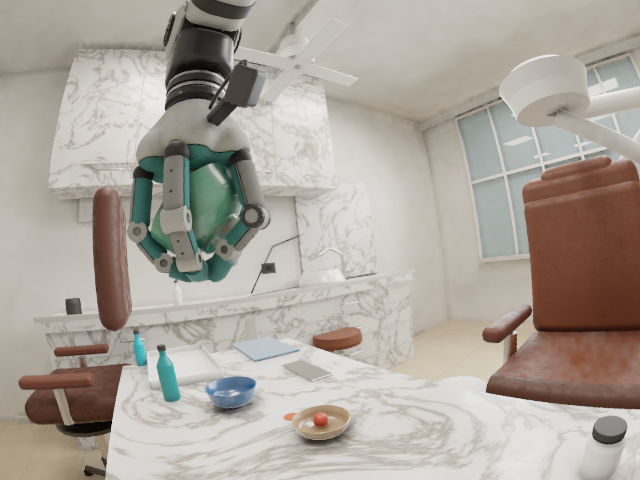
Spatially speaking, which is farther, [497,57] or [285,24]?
[497,57]

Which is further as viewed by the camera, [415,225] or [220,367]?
[415,225]

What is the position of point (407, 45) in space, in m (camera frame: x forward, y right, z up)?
(2.477, 0.886, 1.970)

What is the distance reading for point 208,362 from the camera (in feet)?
3.680

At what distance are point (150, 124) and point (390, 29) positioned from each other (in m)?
2.270

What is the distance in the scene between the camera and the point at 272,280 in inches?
109.56

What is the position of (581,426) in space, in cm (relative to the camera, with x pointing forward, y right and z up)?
(33.1, 50.4, -35.9)

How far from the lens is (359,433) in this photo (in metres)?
0.548

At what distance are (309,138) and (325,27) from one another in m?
1.226

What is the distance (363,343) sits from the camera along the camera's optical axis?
2584 millimetres

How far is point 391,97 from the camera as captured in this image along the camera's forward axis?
3577 millimetres

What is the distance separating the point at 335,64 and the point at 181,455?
331.9cm

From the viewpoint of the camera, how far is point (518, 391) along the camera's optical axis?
80.4 centimetres

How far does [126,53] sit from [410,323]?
3.799 meters

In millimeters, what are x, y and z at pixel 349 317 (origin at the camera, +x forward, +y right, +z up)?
(2531, 258, -677)

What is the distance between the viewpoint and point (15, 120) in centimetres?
149.6

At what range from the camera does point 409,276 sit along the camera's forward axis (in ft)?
9.813

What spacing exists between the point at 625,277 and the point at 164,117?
1677 mm

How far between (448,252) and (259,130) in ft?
10.712

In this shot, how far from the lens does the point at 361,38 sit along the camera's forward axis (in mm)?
2372

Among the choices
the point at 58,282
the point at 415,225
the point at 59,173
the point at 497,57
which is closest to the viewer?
the point at 59,173

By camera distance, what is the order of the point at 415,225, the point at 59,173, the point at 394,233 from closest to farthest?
the point at 59,173 < the point at 394,233 < the point at 415,225

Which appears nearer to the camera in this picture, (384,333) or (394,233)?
(384,333)
